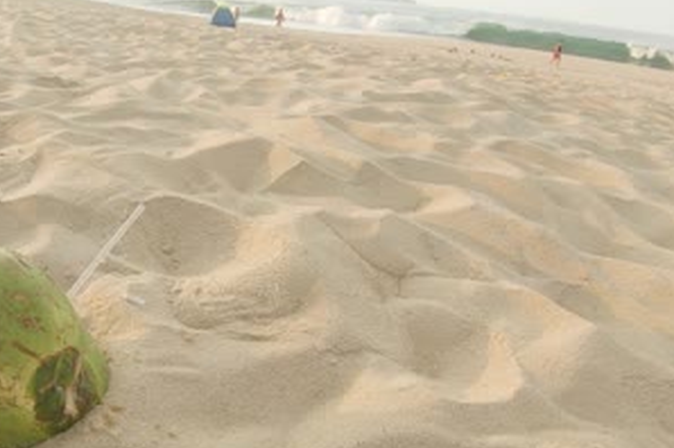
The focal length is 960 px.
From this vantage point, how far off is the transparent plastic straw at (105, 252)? 1008 millimeters.
